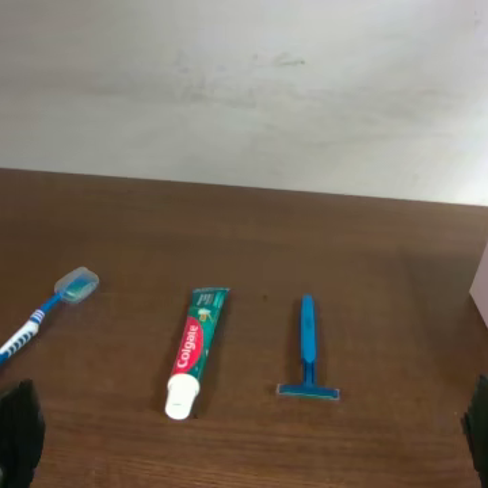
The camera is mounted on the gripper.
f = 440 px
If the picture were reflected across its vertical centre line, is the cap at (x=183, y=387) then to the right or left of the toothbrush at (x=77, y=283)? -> left
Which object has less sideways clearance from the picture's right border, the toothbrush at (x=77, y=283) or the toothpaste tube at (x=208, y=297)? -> the toothpaste tube
